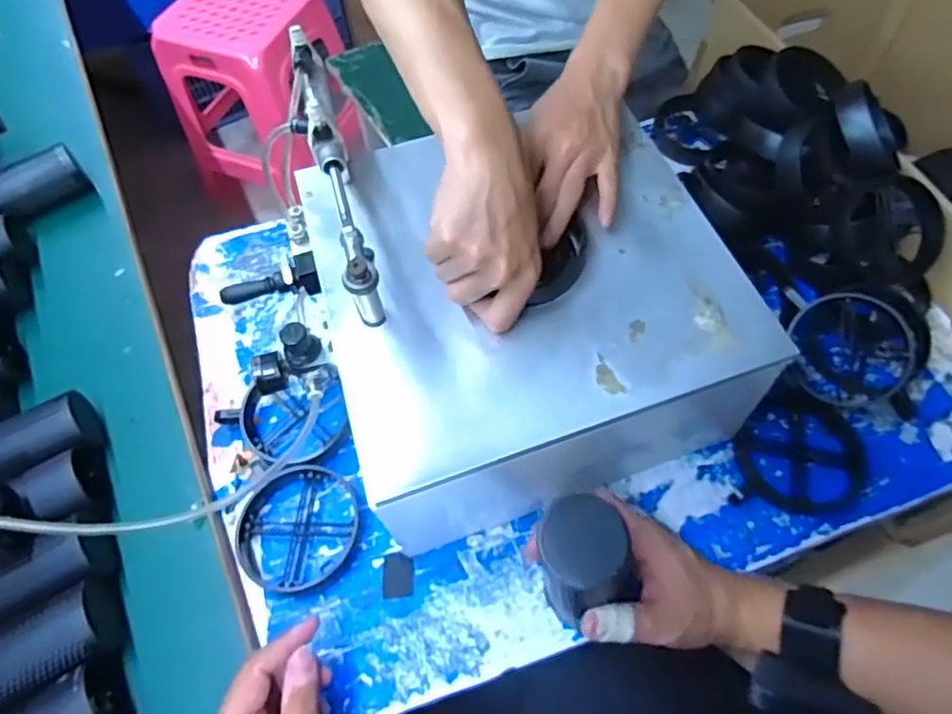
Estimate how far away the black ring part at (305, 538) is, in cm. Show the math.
Edges: (297, 466), (297, 594)
Actual span ≈ 10.7 cm
Span in pixels = 594 − 466 = 128 px
Focal length ≈ 630 px
Depth = focal length × actual span / span in pixels = 630 × 10.7 / 128 = 52.7 cm
